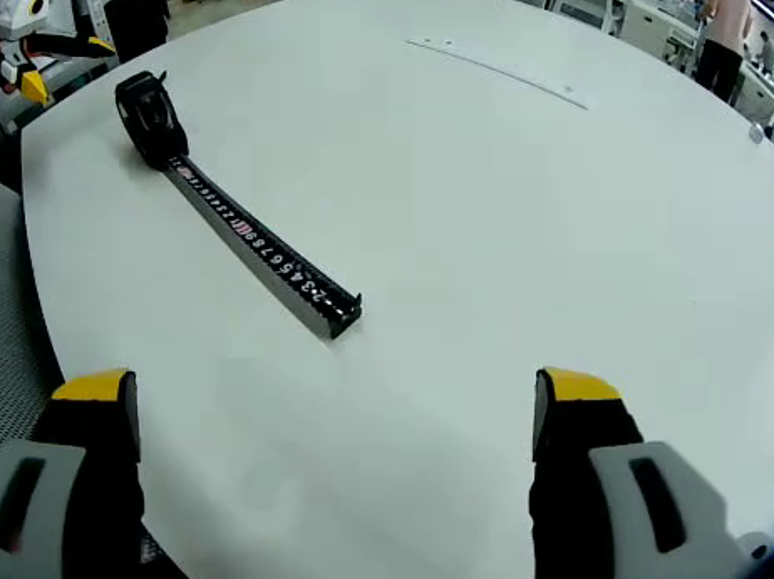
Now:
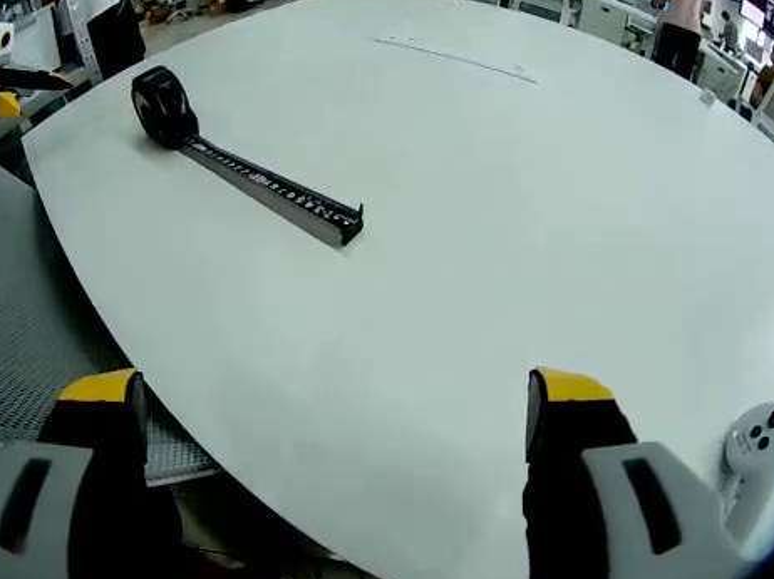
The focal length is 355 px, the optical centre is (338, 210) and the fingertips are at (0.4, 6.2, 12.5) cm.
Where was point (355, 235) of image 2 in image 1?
[349, 325]
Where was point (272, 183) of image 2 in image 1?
[257, 237]
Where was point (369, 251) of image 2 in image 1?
[366, 348]
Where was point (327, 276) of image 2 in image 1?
[314, 371]
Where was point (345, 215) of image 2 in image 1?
[340, 300]
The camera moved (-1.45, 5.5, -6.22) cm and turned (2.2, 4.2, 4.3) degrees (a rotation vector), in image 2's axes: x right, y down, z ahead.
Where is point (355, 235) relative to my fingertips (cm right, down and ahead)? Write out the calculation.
Same point in image 1: (349, 325)
Lens distortion: small
With the camera's turn undone = (349, 325) rotated by (-2.2, -4.2, -4.3) degrees = (332, 340)
Parallax in y = 340 − 235 = 105 px
Pixels from centre = 340 − 210 = 130 px
Depth = (focal length × move down − pixels from centre × move ahead) / parallax = (355 × 5.5 − 130 × (-6.22)) / 105 = (1952.5 − (-808.6)) / 105 = 2761.1 / 105 = 26.3 cm
Right of the camera = (x − centre x) × depth / focal length = (355 − 338) × 26.3 / 355 = 1.3 cm
Down from the camera = (y − centre y) × depth / focal length = (235 − 210) × 26.3 / 355 = 1.9 cm
From the fingertips = (right, down, depth) − fingertips = (1.3, 1.9, 26.3) − (0.4, 6.2, 12.5) = (0.9, -4.3, 13.8) cm
Would the fingertips close on that exact spot? no
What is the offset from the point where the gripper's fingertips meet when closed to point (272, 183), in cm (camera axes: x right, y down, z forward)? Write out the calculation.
Same point in image 1: (257, 237)
Lens distortion: small
With the camera's turn undone = (257, 237) rotated by (-2.2, -4.2, -4.3) degrees = (232, 259)
Parallax in y = 259 − 183 = 76 px
Pixels from centre = 259 − 210 = 49 px
Depth = (focal length × move down − pixels from centre × move ahead) / parallax = (355 × 5.5 − 49 × (-6.22)) / 76 = (1952.5 − (-304.78)) / 76 = 2257.28 / 76 = 29.7 cm
Right of the camera = (x − centre x) × depth / focal length = (272 − 338) × 29.7 / 355 = -5.5 cm
Down from the camera = (y − centre y) × depth / focal length = (183 − 210) × 29.7 / 355 = -2.3 cm
From the fingertips = (right, down, depth) − fingertips = (-5.5, -2.3, 29.7) − (0.4, 6.2, 12.5) = (-5.9, -8.5, 17.2) cm
Would the fingertips close on that exact spot? no
